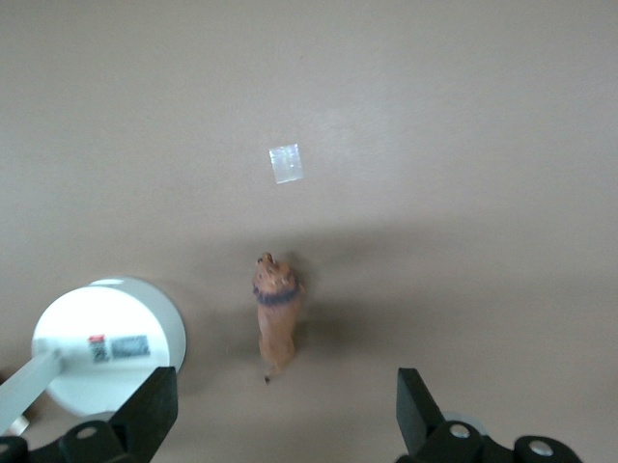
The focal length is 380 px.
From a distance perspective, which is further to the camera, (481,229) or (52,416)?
(52,416)

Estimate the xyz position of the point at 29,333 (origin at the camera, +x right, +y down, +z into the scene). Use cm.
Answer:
(-26.5, 9.2, 34.8)

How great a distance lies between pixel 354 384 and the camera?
1.118ft

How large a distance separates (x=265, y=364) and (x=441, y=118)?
264 mm

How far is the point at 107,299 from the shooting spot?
0.997ft

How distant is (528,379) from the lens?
333 mm

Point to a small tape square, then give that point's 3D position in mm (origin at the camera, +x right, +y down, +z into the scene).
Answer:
[286, 164], at (-22, -60, 317)

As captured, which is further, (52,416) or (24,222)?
(52,416)

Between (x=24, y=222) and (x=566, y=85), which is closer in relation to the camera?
(x=566, y=85)

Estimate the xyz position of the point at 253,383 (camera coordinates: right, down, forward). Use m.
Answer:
(-0.054, 0.137, 0.345)

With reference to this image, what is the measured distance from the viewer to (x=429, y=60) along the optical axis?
0.986ft

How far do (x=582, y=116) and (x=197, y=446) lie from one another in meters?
0.449

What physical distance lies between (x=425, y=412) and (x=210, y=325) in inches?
10.19

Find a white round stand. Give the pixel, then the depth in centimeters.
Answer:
(106, 343), 31.8 centimeters

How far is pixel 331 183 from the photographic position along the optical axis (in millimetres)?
317

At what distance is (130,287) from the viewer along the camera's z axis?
0.317m

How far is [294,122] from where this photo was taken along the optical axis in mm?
312

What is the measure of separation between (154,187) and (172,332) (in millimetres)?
126

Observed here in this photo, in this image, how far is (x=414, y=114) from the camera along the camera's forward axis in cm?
30.7
